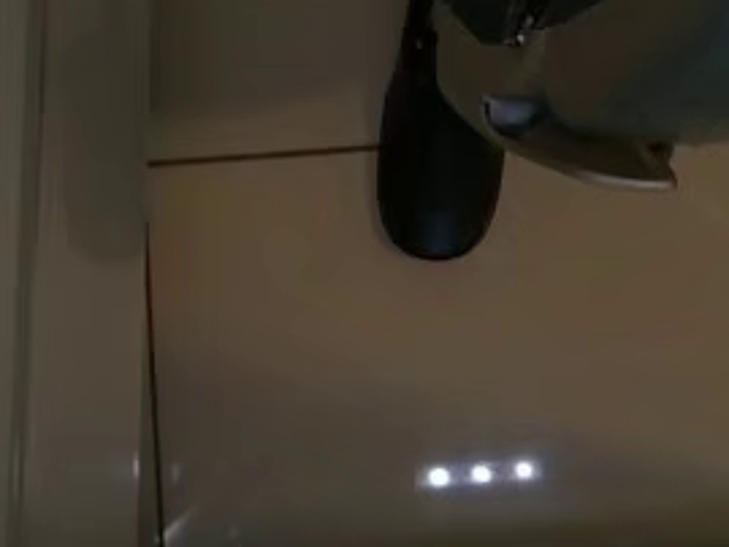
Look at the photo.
Checking: how far is the surface at (158, 369) from my camera right now (centimeters)? Answer in a sentence. The surface at (158, 369) lies at roughly 62.9 centimetres from the camera.
What's the distance to the surface at (686, 52) from the camera position (centimeters)? Answer in a sentence. By my estimate, the surface at (686, 52) is 14.7 centimetres from the camera.
At what distance from the camera does the surface at (505, 209) appear (centimeters)? Answer in a sentence. Along the camera's viewing axis, the surface at (505, 209) is 63.6 centimetres out.
How far is the surface at (277, 144) to the surface at (201, 255) (centimeters)? Reply in plain English. Straight-line distance, the surface at (277, 144) to the surface at (201, 255): 7.8 centimetres.
